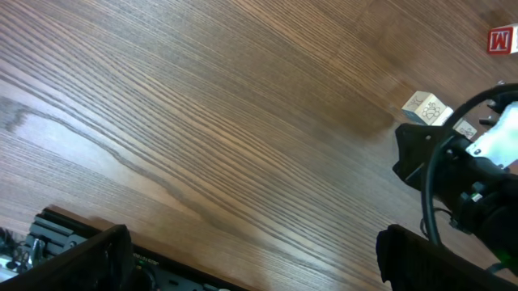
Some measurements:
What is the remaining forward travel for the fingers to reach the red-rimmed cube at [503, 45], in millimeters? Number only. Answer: 267
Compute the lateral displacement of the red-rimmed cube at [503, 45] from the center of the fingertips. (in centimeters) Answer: right by 29.5
